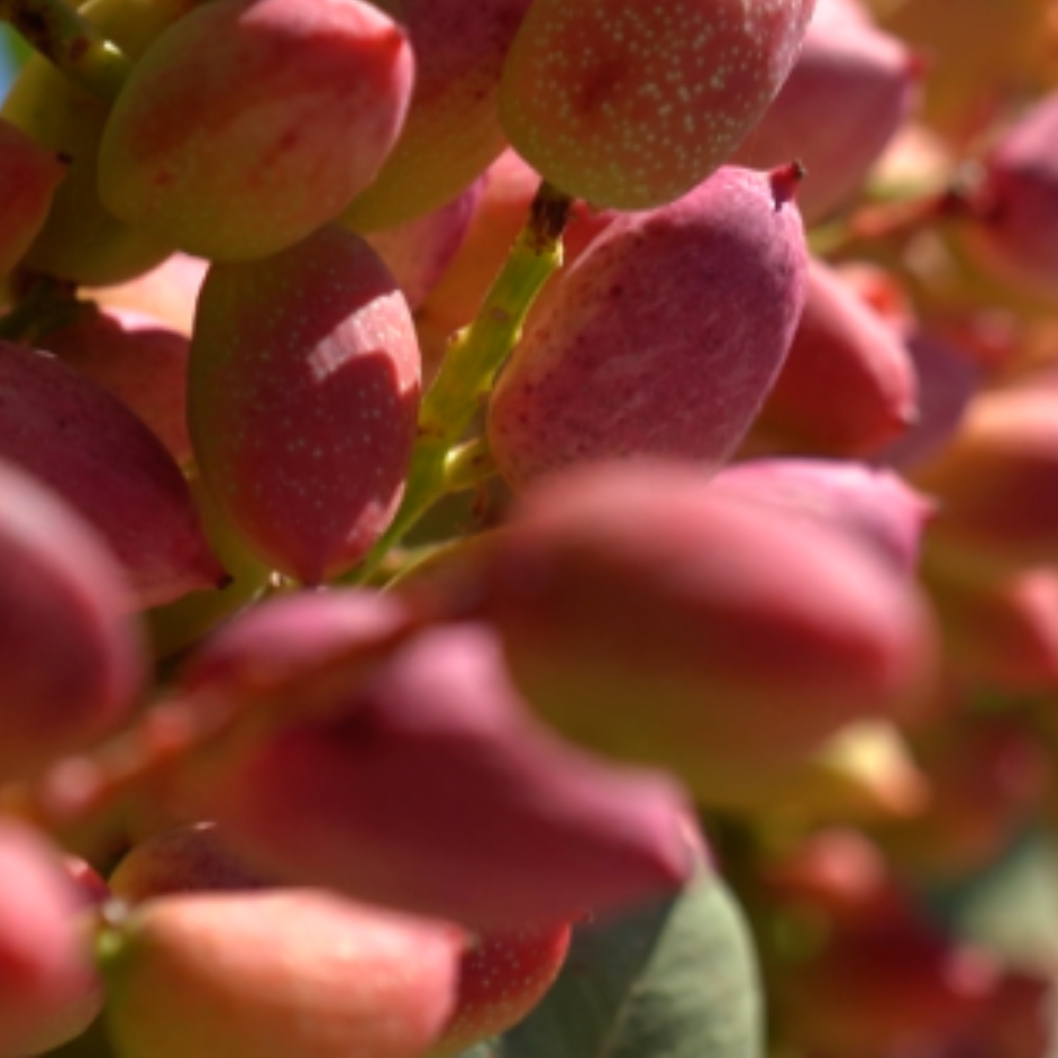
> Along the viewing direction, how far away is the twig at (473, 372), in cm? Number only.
21.9
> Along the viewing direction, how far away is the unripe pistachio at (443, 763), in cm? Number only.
17.2
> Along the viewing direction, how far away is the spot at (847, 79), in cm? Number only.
25.7
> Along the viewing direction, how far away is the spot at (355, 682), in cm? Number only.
17.6
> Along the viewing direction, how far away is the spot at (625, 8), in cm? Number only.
21.2
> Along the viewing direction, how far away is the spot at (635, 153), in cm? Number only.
21.1
